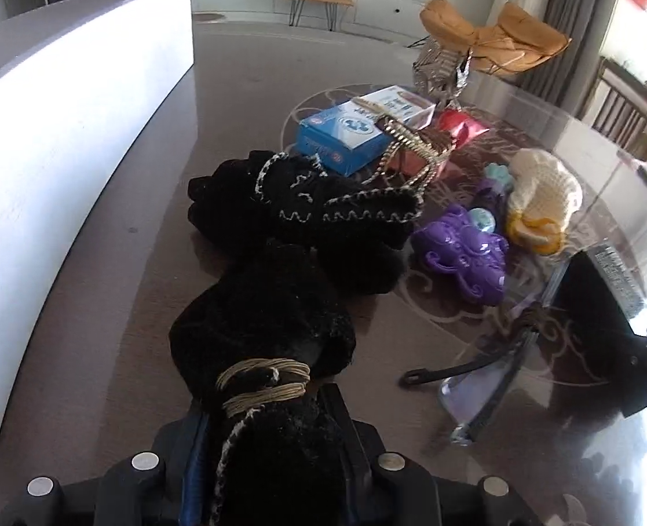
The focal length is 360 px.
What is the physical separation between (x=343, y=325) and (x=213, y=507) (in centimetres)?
7.1

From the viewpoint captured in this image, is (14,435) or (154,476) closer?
(154,476)

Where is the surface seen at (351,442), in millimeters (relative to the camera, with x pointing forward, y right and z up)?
(83, 9, -46)

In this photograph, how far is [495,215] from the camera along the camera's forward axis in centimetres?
20.8

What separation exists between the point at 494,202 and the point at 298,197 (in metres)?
0.139

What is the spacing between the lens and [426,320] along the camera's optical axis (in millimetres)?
166

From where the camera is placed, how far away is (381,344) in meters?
0.154

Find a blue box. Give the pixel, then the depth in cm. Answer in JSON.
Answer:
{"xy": [343, 134], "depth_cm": 21.2}

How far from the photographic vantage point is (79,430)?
0.102 meters

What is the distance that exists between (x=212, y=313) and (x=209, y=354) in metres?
0.015

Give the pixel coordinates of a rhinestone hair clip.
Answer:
[415, 147]

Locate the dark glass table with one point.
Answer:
(157, 262)

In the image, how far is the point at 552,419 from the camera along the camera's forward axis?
0.474 ft

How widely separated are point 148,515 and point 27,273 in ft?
0.405

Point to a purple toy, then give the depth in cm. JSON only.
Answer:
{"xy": [464, 250], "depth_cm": 17.7}

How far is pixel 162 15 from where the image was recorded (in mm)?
215

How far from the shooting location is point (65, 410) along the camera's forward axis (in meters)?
0.105

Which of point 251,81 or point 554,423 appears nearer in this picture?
point 554,423

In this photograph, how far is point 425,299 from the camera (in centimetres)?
17.4

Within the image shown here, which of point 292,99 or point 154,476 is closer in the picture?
point 154,476

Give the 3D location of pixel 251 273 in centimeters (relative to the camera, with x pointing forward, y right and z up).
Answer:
(11.9, -2.4, -0.3)
